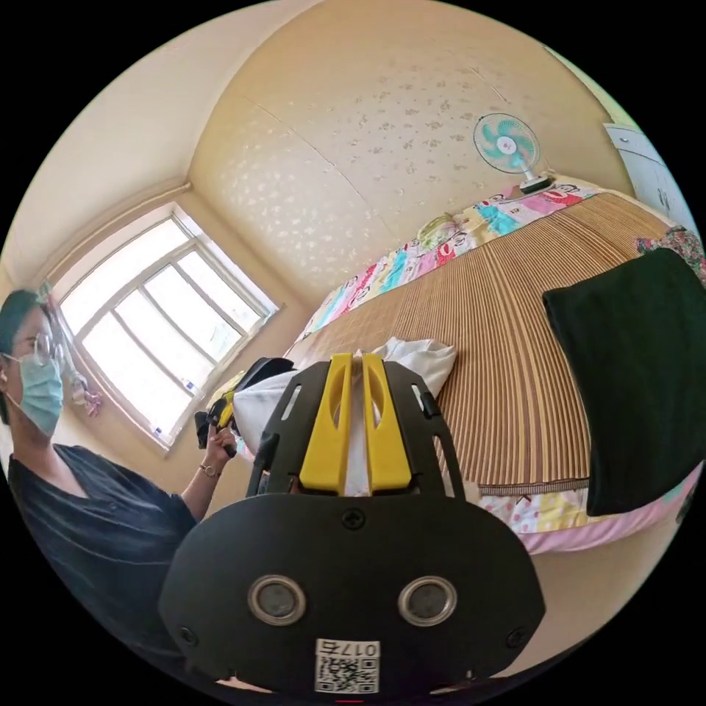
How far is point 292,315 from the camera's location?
222.2 centimetres

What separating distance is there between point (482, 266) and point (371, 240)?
4.085ft

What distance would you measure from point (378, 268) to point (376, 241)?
0.28 m

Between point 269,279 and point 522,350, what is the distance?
94.23 inches

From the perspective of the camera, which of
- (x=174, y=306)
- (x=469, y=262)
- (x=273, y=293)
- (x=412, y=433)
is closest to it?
(x=412, y=433)

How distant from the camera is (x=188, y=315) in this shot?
5.425 ft

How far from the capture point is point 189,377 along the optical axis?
1558 mm

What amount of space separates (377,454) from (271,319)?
7.357 ft

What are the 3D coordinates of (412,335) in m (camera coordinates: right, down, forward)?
(0.175, -0.071, 0.587)

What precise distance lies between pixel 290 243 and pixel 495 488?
226.1 cm

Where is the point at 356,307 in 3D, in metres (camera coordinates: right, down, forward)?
(0.018, -0.297, 1.152)

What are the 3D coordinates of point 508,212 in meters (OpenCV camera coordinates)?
(0.747, -0.705, 0.665)

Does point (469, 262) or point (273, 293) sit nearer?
point (469, 262)

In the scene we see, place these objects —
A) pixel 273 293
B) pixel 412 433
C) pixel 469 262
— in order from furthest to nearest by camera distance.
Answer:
pixel 273 293
pixel 469 262
pixel 412 433

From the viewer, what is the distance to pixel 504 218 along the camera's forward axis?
2.169ft

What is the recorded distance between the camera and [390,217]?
1.35m

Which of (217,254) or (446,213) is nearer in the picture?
(446,213)

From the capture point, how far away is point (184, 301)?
163.8 centimetres

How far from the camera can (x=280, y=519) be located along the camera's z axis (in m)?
0.04

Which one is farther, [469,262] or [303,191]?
[303,191]

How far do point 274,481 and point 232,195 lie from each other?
2.63 meters

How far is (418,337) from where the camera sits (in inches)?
22.08

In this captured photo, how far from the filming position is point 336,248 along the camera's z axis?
171.8 cm
